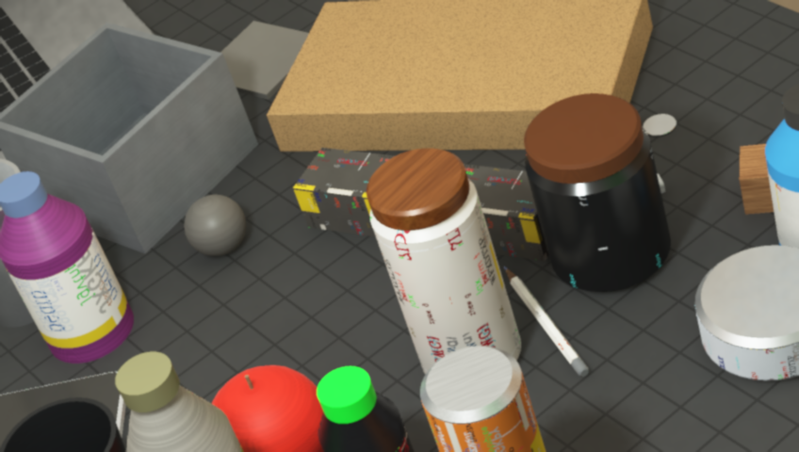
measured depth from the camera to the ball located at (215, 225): 121.4 cm
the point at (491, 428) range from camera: 89.0 cm
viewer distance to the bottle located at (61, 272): 114.6 cm
